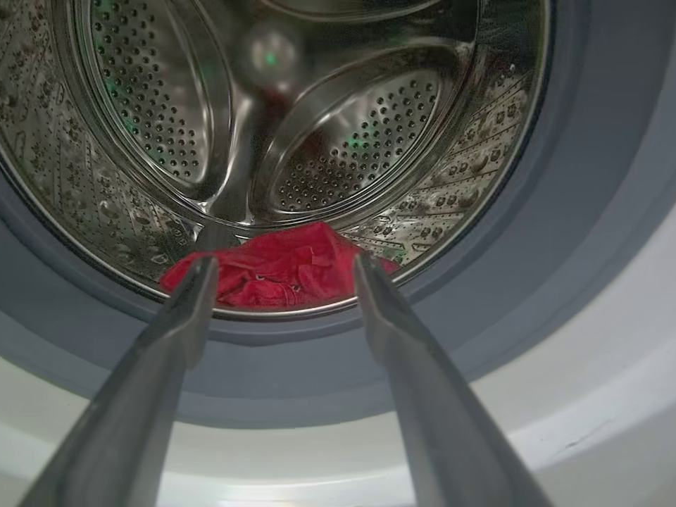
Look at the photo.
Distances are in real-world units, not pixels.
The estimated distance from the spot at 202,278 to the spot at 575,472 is 26.5 centimetres.
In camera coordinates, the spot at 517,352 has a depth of 18.8 centimetres.
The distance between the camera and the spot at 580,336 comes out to 18.9 centimetres.
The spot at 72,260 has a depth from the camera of 21.3 centimetres.
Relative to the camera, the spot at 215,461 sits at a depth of 23.4 centimetres.
